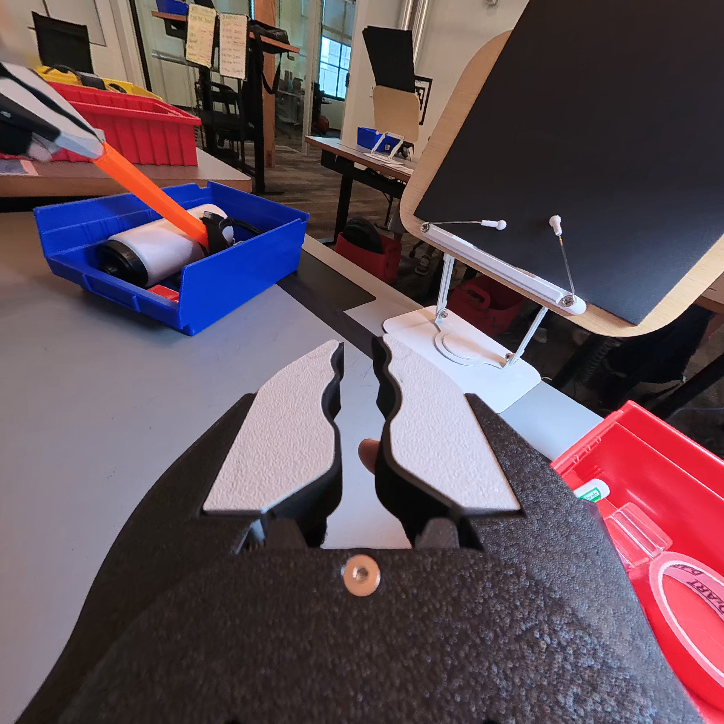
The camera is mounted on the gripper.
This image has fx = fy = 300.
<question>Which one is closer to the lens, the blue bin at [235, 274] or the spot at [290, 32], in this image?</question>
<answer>the blue bin at [235, 274]</answer>
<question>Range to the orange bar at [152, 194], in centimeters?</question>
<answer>approx. 37.0 cm</answer>
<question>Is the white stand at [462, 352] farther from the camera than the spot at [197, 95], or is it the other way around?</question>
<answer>the spot at [197, 95]</answer>
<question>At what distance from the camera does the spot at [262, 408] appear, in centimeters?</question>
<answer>approx. 8.9 cm</answer>
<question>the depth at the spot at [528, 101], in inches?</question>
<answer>approx. 13.1 in</answer>
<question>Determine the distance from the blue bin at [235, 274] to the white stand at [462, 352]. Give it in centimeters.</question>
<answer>approx. 34.7 cm</answer>
